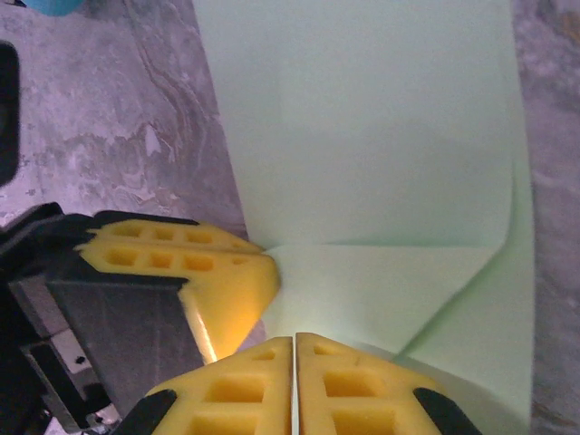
**Question:** Estimate the true distance between the spot at pixel (380, 88) and the spot at pixel (275, 260). Measure in cm. Leave out the unit.
**Answer:** 7.1

**Question:** Estimate the true distance between the spot at pixel (156, 271) and the spot at pixel (284, 382). Measure in cm. Leave out the unit.
**Answer:** 5.8

**Question:** Estimate the true distance between the spot at pixel (133, 246) and the spot at pixel (240, 29). Measure in cm. Leave out the unit.
**Answer:** 8.5

**Question:** Tell me the distance from the camera to the spot at pixel (240, 29). Measure in cm. Leave out the unit.
**Answer:** 12.5

